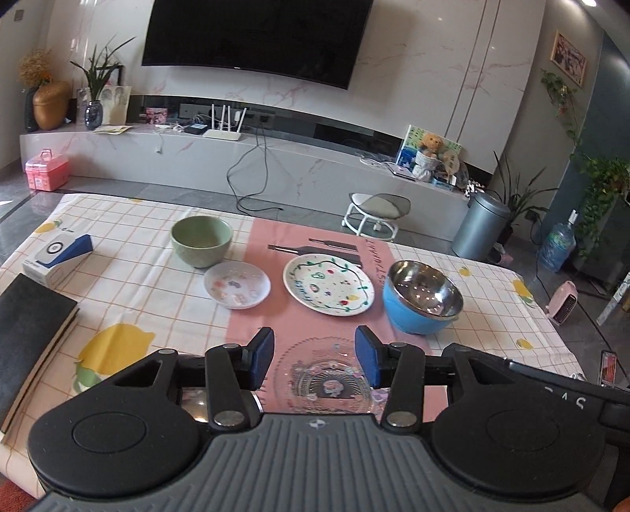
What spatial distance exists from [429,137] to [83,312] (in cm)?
181.2

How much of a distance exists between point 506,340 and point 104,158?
1.99 metres

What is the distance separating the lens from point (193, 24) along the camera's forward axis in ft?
3.56

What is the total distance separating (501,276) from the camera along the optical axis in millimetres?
671

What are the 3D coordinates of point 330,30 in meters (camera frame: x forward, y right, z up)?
(1.169, 0.073, 1.204)

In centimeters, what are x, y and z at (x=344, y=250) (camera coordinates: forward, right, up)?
(57.7, 5.5, 2.6)

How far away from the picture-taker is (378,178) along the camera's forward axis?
1.53 metres

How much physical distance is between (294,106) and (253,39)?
47.5 cm

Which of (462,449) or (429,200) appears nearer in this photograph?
(462,449)

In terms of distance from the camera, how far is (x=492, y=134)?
1.59 meters

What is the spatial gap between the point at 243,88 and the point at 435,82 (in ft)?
3.73

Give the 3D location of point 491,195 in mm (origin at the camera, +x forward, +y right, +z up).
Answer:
(1678, 1169, 450)

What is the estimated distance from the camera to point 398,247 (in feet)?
2.13

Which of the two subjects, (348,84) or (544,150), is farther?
(544,150)

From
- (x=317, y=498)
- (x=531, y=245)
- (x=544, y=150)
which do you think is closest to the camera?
(x=317, y=498)

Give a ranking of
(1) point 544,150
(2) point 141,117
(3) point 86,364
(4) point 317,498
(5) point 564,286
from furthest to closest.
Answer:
(1) point 544,150 → (2) point 141,117 → (5) point 564,286 → (3) point 86,364 → (4) point 317,498

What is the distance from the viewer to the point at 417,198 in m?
1.60

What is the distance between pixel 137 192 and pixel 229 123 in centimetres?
64.5

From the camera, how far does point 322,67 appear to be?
1299mm

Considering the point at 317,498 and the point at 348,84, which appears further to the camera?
the point at 348,84

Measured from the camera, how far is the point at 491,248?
1.63 metres

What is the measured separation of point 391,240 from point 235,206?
0.81 metres

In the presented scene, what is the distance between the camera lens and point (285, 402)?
29.3 cm
